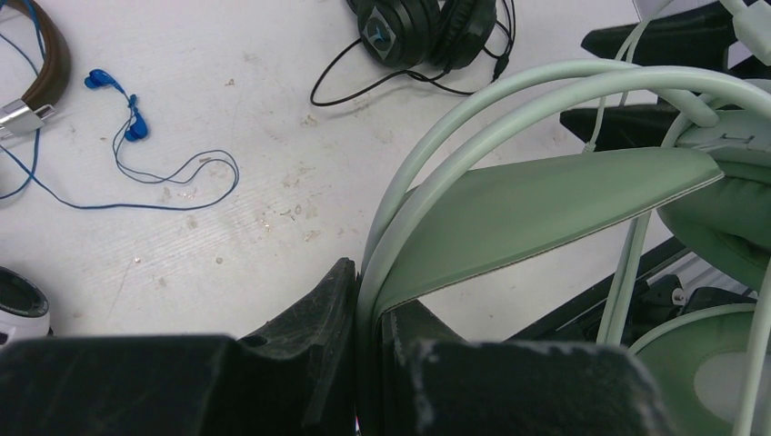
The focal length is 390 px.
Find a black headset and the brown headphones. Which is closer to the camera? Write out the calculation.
Black headset: at (413, 34), depth ≈ 41.9 cm
Brown headphones: at (44, 93), depth ≈ 35.8 cm
Comparison: 35.8 < 41.9
Answer: brown headphones
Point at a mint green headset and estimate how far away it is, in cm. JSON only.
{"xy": [485, 217], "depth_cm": 11.1}
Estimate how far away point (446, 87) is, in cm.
50.5
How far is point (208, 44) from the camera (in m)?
0.44
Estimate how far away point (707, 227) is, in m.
0.16
